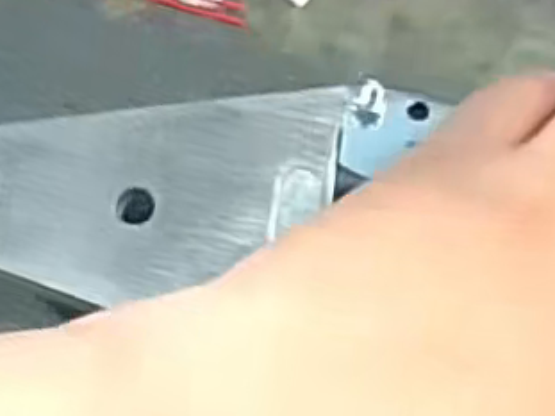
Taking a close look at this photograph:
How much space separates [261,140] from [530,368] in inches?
3.41

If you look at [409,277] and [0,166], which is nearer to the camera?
[409,277]

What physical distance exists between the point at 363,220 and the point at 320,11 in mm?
108

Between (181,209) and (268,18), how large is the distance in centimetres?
7.3

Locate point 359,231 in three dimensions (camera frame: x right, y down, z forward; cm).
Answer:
(1.4, 0.4, 17.3)

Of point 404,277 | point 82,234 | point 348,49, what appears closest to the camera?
point 404,277

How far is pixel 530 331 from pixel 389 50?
0.122 m

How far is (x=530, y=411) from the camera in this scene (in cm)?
15.6

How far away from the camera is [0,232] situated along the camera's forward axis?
8.31 inches

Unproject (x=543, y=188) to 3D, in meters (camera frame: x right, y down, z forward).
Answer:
(0.045, -0.003, 0.176)

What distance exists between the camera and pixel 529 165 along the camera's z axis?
18.1 centimetres

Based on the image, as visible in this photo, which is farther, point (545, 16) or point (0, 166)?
point (545, 16)

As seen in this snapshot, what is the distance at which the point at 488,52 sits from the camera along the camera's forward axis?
10.47 inches

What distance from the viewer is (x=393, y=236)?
0.170 metres

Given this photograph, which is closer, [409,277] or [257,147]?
[409,277]

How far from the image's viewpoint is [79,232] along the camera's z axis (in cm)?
21.2

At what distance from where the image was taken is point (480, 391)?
0.156m

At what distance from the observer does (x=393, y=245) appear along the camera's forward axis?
169 millimetres

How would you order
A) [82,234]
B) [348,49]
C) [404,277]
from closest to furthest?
[404,277], [82,234], [348,49]

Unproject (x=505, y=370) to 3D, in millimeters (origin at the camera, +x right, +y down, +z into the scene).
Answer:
(35, 25, 157)

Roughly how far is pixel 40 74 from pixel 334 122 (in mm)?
82

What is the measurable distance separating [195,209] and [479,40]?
0.316ft

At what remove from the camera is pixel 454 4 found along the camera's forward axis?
272 millimetres
